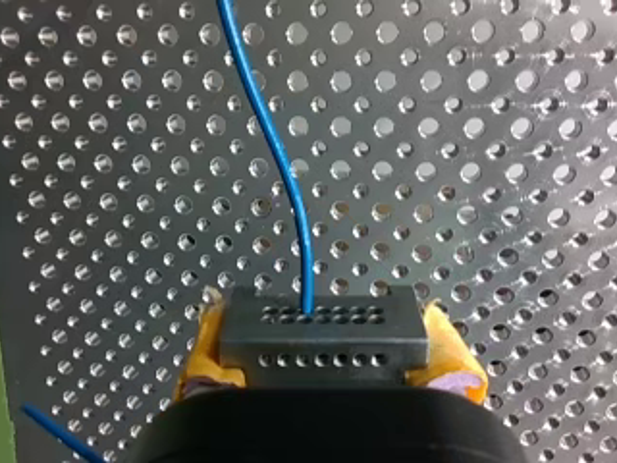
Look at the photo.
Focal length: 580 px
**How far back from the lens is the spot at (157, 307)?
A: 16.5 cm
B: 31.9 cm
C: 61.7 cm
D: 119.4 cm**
B

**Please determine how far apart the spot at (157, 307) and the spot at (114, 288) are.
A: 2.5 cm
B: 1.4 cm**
A

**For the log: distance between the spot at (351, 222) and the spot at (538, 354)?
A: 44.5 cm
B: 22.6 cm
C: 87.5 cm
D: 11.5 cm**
D

